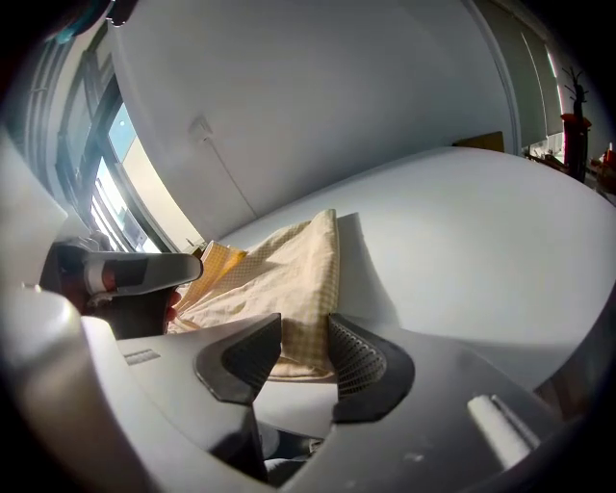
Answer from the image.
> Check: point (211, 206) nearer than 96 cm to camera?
yes
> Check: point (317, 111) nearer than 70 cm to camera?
yes
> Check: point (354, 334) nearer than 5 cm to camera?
no
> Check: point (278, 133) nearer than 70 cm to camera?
yes
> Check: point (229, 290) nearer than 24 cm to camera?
yes
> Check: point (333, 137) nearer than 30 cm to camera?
no
